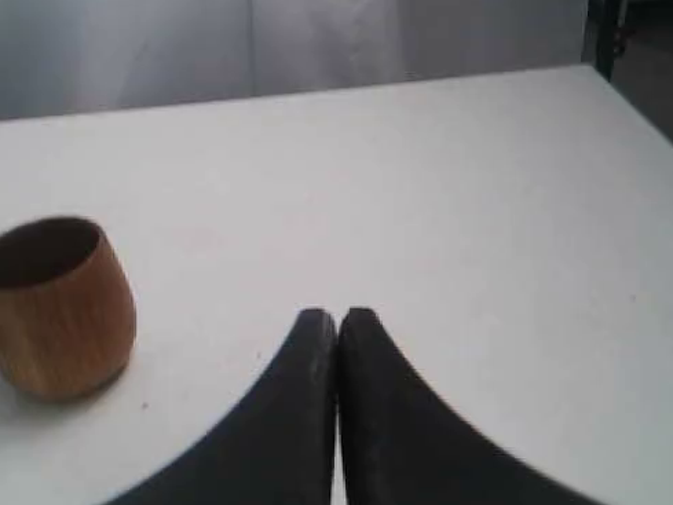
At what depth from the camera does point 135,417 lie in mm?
357

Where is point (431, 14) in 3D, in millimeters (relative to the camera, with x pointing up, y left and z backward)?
(289, -115, -810)

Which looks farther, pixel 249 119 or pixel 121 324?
pixel 249 119

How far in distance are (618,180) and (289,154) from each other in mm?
260

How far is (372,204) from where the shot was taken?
50.4 cm

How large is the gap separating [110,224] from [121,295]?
15.8 cm

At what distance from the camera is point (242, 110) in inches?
25.79

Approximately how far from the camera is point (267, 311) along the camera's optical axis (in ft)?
1.36

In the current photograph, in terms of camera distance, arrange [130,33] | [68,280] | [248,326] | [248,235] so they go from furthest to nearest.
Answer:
[130,33] → [248,235] → [248,326] → [68,280]

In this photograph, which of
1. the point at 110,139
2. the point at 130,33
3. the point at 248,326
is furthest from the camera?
the point at 130,33

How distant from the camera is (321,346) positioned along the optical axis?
0.363 feet

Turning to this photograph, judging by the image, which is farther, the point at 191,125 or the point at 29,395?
the point at 191,125

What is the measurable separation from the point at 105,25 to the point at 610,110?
0.57 metres

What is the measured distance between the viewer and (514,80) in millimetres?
668

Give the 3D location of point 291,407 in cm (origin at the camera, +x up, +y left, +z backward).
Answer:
(-1.9, 0.6, -8.7)

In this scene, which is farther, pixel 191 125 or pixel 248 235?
pixel 191 125

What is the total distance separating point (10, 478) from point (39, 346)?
63mm

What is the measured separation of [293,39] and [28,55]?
1.064ft

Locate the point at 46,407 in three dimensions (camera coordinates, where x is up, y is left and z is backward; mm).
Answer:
(-82, 154, -367)

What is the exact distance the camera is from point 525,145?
56.1 centimetres

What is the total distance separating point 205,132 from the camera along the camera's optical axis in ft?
2.04

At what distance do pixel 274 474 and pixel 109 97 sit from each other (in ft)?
2.78

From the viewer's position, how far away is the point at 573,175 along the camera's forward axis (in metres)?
0.52
